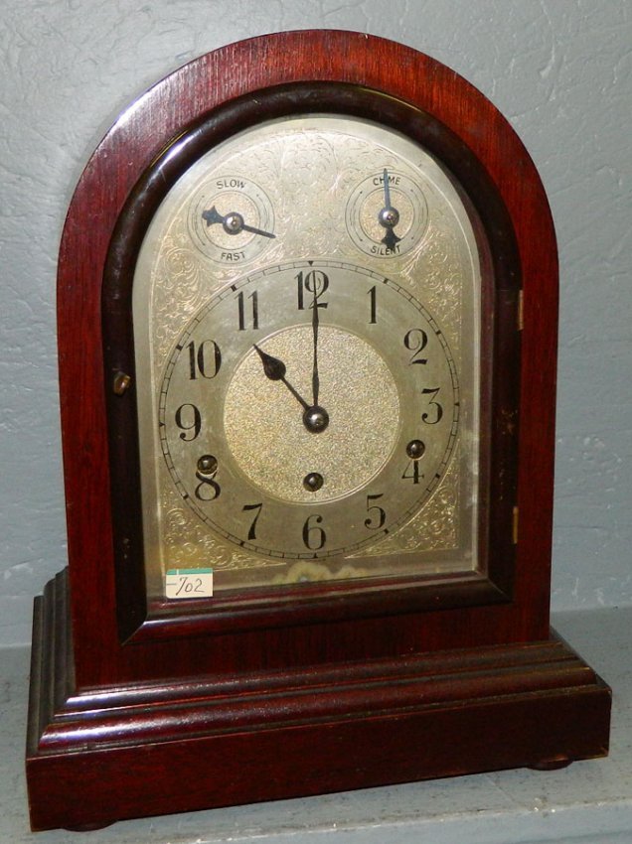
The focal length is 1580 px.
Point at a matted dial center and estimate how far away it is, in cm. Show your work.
Position in the image: (331, 421)
Opposite edges: (236, 463), (389, 369)
Span in pixels = sqrt((389 - 236)**2 + (463 - 369)**2) = 180 px
Actual span ~ 8.3 cm
Depth = focal length * actual span / span in pixels = 1580 * 8.3 / 180 = 72.9 cm
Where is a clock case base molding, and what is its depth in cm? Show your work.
Position in the image: (293, 728)
Opposite edges: (27, 744), (607, 708)
Span in pixels = sqrt((607 - 27)**2 + (744 - 708)**2) = 581 px
Actual span ~ 27.0 cm
Depth = focal length * actual span / span in pixels = 1580 * 27.0 / 581 = 73.4 cm
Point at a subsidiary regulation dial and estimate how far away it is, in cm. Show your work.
Position in the image: (232, 219)
Opposite edges: (212, 179), (250, 260)
Span in pixels = sqrt((250 - 212)**2 + (260 - 179)**2) = 89 px
Actual span ~ 4.0 cm
Depth = focal length * actual span / span in pixels = 1580 * 4.0 / 89 = 71.0 cm
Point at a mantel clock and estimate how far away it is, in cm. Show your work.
Position in the image: (301, 448)
Opposite edges: (277, 793), (331, 31)
Span in pixels = sqrt((331 - 277)**2 + (793 - 31)**2) = 764 px
Actual span ~ 35.2 cm
Depth = focal length * actual span / span in pixels = 1580 * 35.2 / 764 = 72.8 cm
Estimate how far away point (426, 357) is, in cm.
74.1
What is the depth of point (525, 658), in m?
0.760
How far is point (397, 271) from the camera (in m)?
0.729
